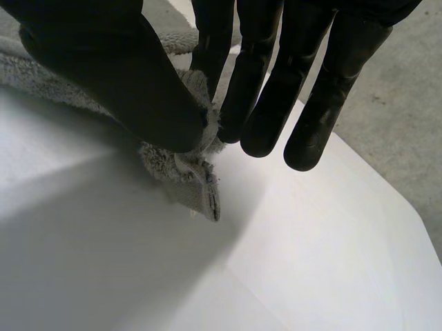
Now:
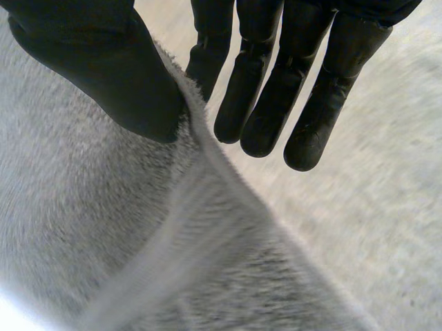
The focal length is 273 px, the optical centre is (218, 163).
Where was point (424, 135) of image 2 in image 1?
out of view
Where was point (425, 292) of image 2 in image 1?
out of view
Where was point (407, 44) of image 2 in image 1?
out of view
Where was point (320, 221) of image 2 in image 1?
[411, 57]
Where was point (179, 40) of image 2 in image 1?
out of view
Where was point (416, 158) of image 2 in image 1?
out of view
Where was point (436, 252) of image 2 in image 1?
out of view
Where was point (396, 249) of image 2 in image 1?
out of view
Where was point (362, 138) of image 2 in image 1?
out of view
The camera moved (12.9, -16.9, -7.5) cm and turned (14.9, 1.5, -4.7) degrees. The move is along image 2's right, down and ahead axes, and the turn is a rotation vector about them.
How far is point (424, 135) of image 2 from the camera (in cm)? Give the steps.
In image 1: out of view, so can't triangulate
Depth by eye ~ 54.7 cm
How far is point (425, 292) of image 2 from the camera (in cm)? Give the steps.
In image 1: out of view, so can't triangulate
Depth by eye ~ 55.8 cm
